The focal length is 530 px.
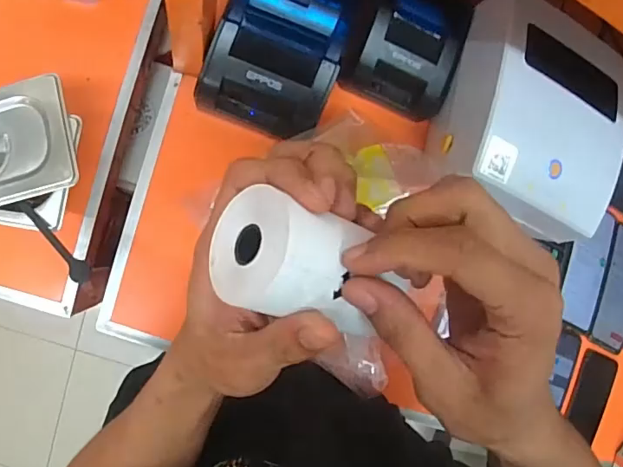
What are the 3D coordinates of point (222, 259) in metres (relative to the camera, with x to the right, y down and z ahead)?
(-0.037, 0.011, 0.220)

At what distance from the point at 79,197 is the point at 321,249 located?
0.404 meters

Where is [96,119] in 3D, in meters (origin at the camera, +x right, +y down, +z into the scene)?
(-0.226, -0.129, 0.535)

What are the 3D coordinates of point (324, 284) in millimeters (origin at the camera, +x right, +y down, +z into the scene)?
(5, 20, 209)

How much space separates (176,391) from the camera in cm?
28.3

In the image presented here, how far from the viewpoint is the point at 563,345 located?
0.648 metres

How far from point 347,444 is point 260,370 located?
0.141 metres

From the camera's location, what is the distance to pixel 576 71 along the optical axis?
18.88 inches

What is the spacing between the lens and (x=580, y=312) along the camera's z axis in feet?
2.148

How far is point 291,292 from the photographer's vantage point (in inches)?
7.91

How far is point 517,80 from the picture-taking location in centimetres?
45.7

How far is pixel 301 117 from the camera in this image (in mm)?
549

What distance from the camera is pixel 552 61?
1.539 ft

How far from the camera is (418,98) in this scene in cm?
57.3
